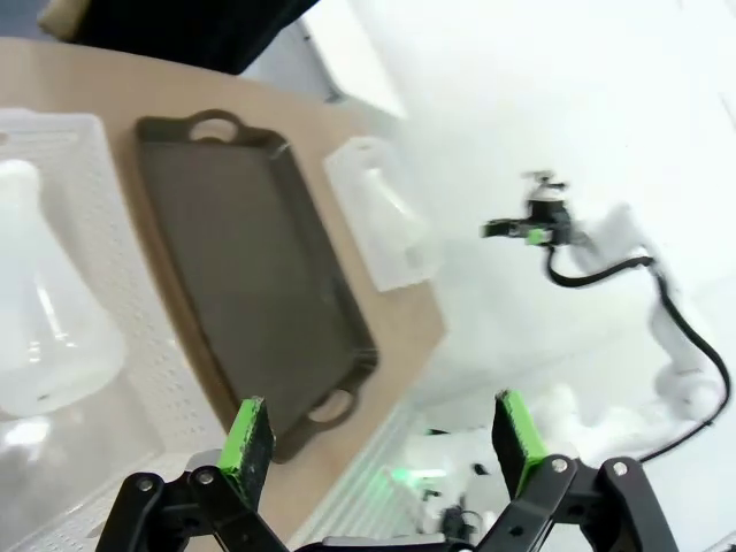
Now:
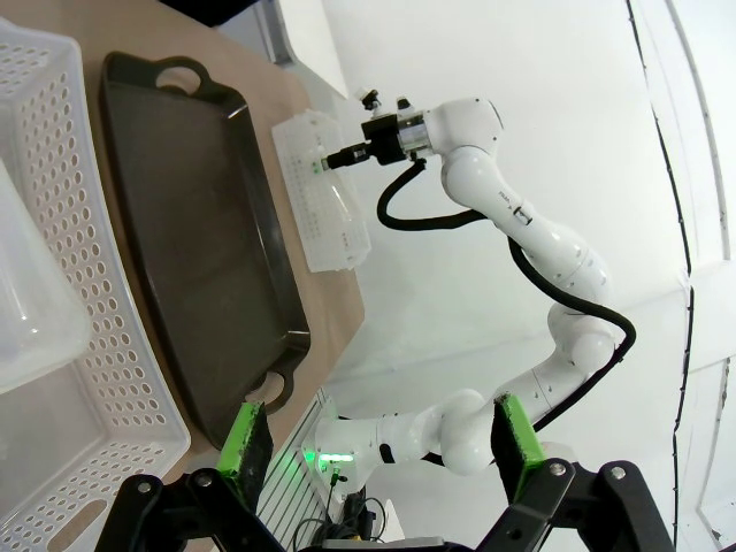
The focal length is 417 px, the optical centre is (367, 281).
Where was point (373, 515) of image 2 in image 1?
[471, 528]
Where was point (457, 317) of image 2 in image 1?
[551, 323]
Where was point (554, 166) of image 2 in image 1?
[624, 152]
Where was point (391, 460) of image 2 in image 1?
[485, 472]
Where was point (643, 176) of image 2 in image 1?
[714, 147]
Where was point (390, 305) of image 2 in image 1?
[483, 318]
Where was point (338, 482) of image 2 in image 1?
[431, 497]
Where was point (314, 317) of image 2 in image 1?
[386, 334]
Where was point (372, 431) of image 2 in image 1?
[463, 445]
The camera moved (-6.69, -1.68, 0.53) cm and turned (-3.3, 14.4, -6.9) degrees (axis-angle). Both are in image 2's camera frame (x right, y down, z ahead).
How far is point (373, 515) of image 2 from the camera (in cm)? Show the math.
In image 1: (471, 528)
Lens distortion: too large to triangulate
Estimated depth ~ 116.3 cm
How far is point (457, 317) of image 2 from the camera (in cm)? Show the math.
In image 1: (551, 323)
Lens distortion: too large to triangulate
Estimated depth ~ 183.6 cm
